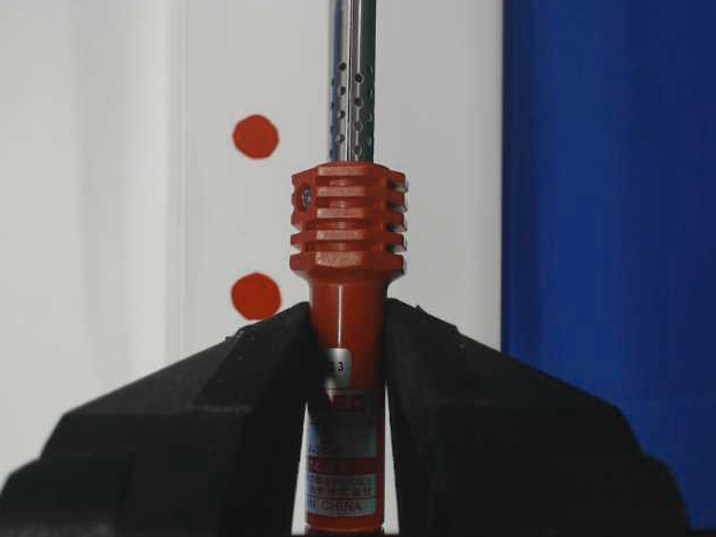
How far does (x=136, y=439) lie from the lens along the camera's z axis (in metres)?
0.077

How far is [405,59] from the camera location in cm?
31.6

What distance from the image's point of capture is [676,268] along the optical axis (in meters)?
0.360

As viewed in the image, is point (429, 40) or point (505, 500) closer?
point (505, 500)

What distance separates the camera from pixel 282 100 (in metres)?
0.292

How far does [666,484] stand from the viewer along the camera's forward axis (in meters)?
0.073

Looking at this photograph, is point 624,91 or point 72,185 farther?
point 624,91

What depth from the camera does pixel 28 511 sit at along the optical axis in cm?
6.8

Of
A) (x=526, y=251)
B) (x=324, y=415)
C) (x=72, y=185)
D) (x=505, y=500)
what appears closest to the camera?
(x=505, y=500)

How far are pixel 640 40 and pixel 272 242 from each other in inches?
7.75

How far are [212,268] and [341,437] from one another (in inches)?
6.09

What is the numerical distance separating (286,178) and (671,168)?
188 mm

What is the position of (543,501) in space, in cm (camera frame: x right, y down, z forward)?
(1.8, 2.2, 7.1)

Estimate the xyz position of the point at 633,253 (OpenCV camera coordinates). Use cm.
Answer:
(13.0, -0.7, 35.3)

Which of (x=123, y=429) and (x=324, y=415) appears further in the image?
(x=324, y=415)

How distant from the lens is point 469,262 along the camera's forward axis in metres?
0.329

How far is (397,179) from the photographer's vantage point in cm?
15.4

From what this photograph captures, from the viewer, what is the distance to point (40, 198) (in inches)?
10.96

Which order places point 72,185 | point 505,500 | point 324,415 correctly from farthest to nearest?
1. point 72,185
2. point 324,415
3. point 505,500

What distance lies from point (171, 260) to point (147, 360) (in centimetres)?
4.0

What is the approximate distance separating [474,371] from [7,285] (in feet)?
0.757

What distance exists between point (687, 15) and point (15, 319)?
0.323 meters

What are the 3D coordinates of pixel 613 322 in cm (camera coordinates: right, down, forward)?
(12.0, 2.5, 35.1)
